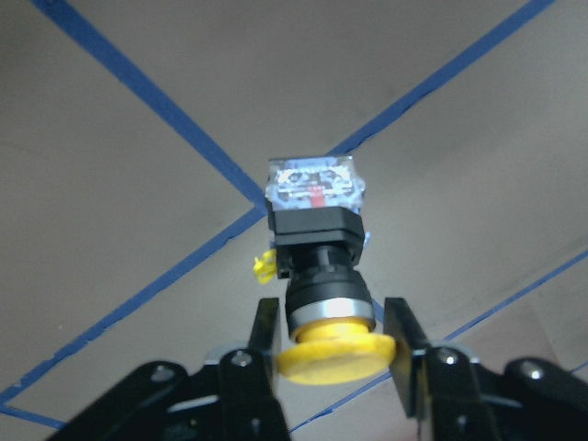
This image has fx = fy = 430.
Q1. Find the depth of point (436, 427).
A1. around 7.9 cm

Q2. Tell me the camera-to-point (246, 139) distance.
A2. around 22.9 cm

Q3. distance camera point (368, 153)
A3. around 25.6 cm

